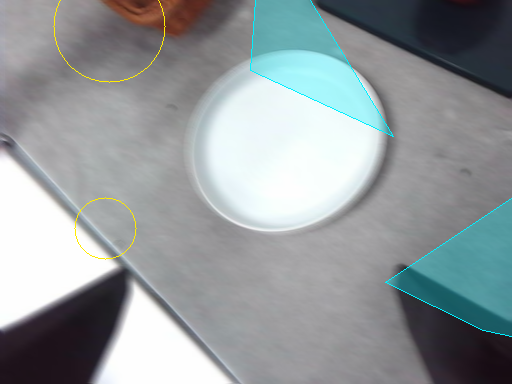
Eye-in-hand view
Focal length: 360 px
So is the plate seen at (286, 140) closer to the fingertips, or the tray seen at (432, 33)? Looks like the plate.
